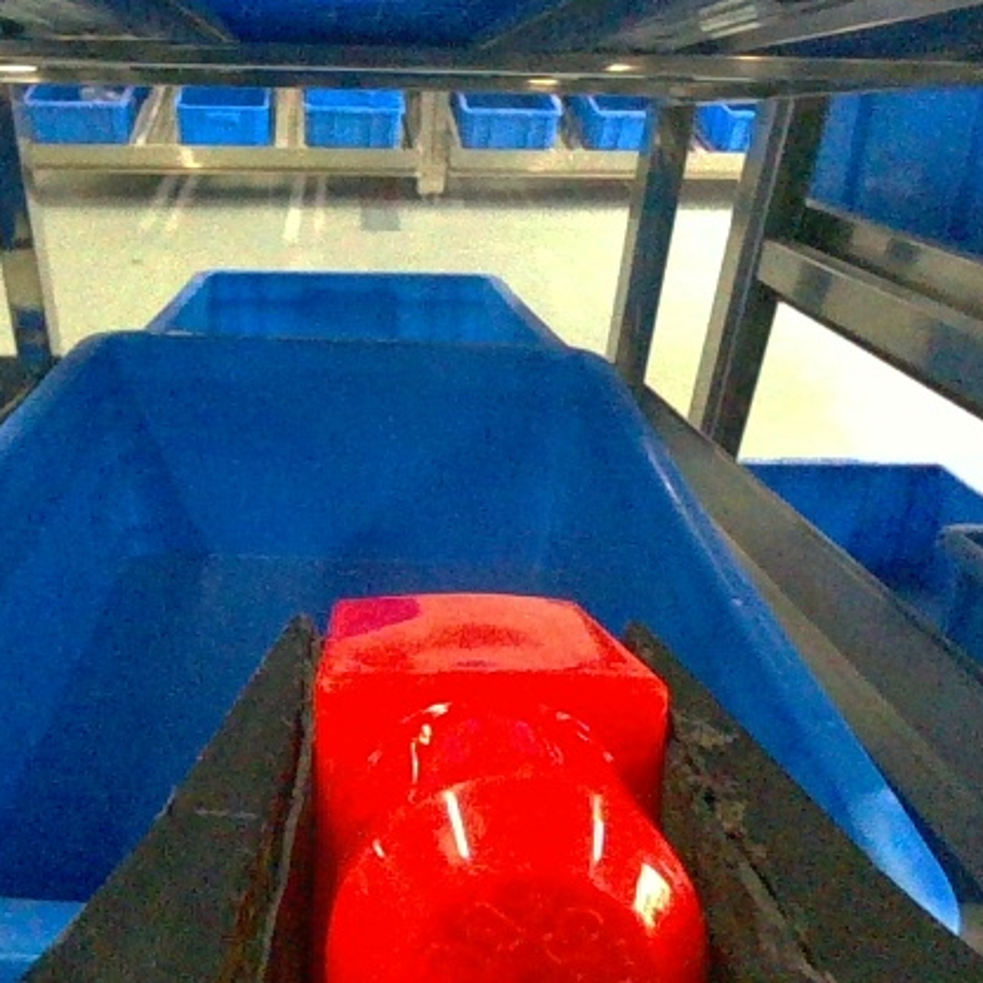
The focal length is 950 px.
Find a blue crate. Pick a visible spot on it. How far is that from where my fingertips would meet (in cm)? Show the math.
Where the fingertips would meet: at (458, 655), depth ≈ 10.1 cm
Blue crate: at (260, 305), depth ≈ 105.1 cm
Forward = object depth − fingertip depth = 105.1 − 10.1 = 95.0 cm
Right of the fingertips ≈ -13.4 cm
Down from the fingertips ≈ -17.3 cm
Total distance = √(forward² + right² + down²) = √(95.0² + (-13.4)² + (-17.3)²) = 97.5 cm
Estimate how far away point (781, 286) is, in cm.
93.2
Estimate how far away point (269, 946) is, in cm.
7.1
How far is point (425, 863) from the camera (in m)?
0.066
